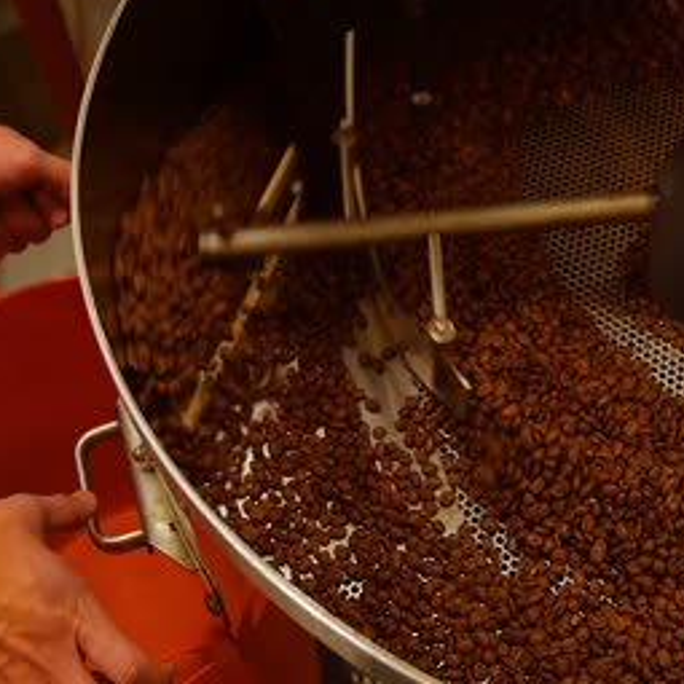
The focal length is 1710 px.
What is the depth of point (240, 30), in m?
1.058
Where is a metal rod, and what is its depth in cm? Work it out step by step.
Location: (425, 226)
Edges: (199, 248), (655, 205)
Size in pixels = √((655 − 199)² + (248 − 205)²) = 458 px
Physical size ≈ 26.0 cm
Depth = focal length × physical size / size in pixels = 1710 × 26.0 / 458 = 97.1 cm
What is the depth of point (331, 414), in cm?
109.7
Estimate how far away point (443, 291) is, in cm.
108.2
